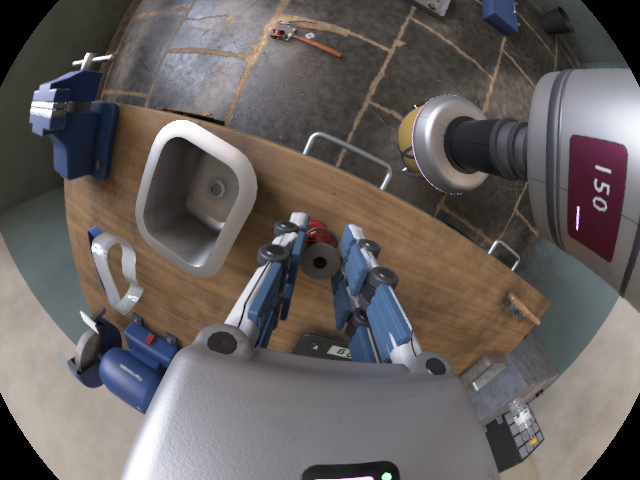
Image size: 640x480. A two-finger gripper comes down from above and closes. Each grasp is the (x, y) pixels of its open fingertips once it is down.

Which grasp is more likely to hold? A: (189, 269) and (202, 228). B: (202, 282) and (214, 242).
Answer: A

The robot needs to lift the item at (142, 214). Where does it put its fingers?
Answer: [[221, 214], [260, 226]]

